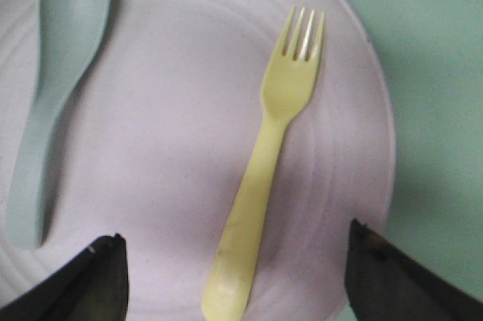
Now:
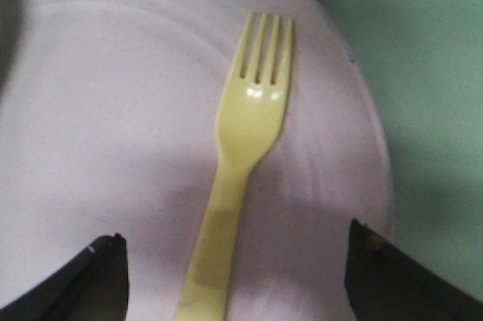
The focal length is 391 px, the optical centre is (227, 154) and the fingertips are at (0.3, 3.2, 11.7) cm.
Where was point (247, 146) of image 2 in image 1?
[285, 105]
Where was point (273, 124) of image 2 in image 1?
[306, 88]
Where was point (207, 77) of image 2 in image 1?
[256, 55]
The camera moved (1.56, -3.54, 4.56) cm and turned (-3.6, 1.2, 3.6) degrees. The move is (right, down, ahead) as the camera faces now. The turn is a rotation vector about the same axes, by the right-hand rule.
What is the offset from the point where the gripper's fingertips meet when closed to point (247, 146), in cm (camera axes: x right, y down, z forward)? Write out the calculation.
Same point in image 1: (285, 105)
Lens distortion: small
Corrected for the turn = (285, 105) rotated by (3.6, -1.2, -3.6) degrees = (273, 77)
Shift in y = 77 − 146 = -69 px
Pixels from centre = 77 − 154 = -77 px
Depth = (focal length × move down − pixels from centre × move ahead) / shift = (391 × (-3.54) − (-77) × 4.56) / (-69) = (-1384.14 − (-351.12)) / (-69) = -1033.02 / (-69) = 15.0 cm
Right of the camera = (x − centre x) × depth / focal length = (247 − 227) × 15.0 / 391 = 0.8 cm
Down from the camera = (y − centre y) × depth / focal length = (146 − 154) × 15.0 / 391 = -0.3 cm
From the fingertips = (right, down, depth) − fingertips = (0.8, -0.3, 15.0) − (0.3, 3.2, 11.7) = (0.5, -3.5, 3.3) cm
Between the fingers? no
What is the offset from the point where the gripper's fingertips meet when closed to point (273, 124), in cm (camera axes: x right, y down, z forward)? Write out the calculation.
Same point in image 1: (306, 88)
Lens distortion: small
Corrected for the turn = (306, 88) rotated by (3.6, -1.2, -3.6) degrees = (293, 58)
Shift in y = 58 − 124 = -66 px
Pixels from centre = 58 − 154 = -96 px
Depth = (focal length × move down − pixels from centre × move ahead) / shift = (391 × (-3.54) − (-96) × 4.56) / (-66) = (-1384.14 − (-437.76)) / (-66) = -946.38 / (-66) = 14.3 cm
Right of the camera = (x − centre x) × depth / focal length = (273 − 227) × 14.3 / 391 = 1.7 cm
Down from the camera = (y − centre y) × depth / focal length = (124 − 154) × 14.3 / 391 = -1.1 cm
From the fingertips = (right, down, depth) − fingertips = (1.7, -1.1, 14.3) − (0.3, 3.2, 11.7) = (1.4, -4.3, 2.6) cm
Between the fingers? no
